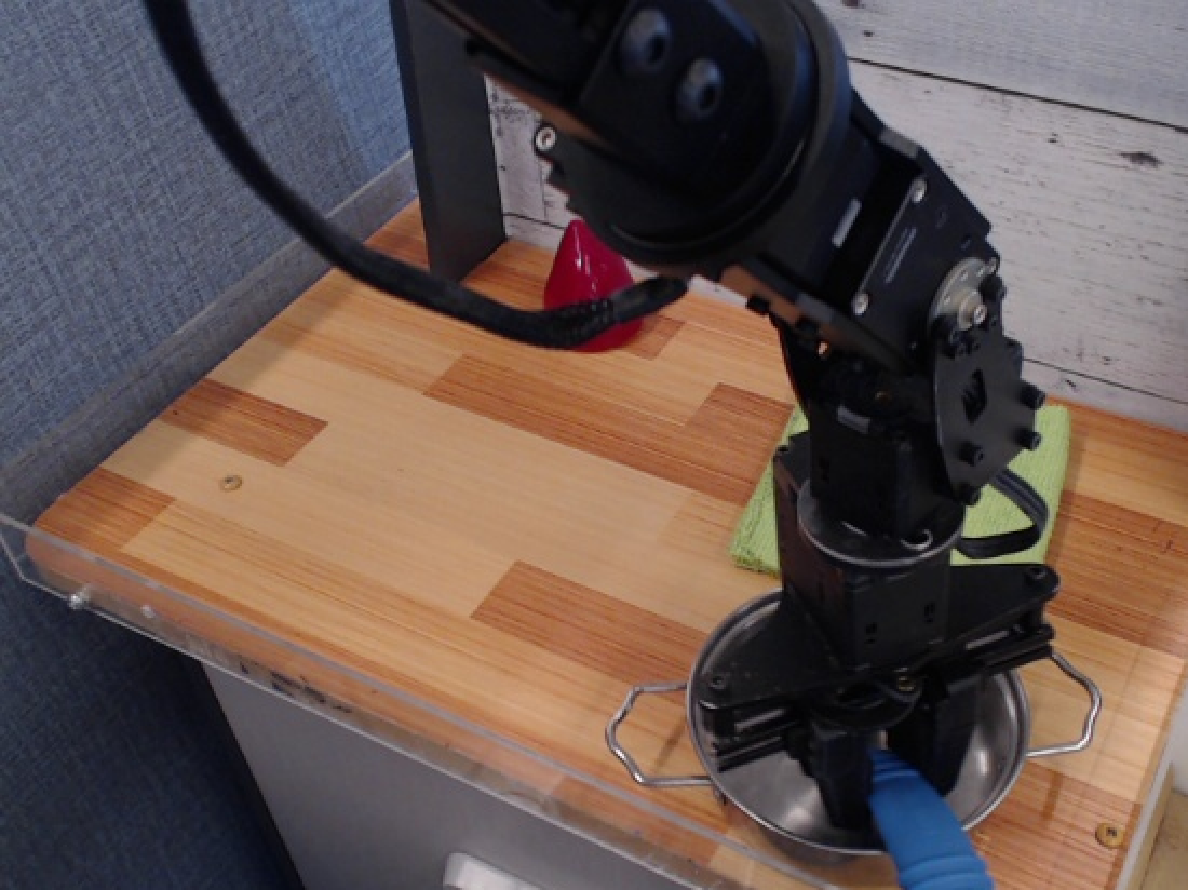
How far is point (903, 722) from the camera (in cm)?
38.5
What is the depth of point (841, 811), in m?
0.36
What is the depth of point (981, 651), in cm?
36.0
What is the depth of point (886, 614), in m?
0.32
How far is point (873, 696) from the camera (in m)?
0.35
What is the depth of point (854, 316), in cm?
23.7
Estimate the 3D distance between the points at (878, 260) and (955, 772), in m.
0.19
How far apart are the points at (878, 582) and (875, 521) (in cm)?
1.9
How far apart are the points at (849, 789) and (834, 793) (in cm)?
0.5
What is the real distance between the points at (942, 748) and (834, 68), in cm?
21.8
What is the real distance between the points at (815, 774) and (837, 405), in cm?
11.2
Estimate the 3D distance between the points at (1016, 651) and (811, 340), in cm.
11.9
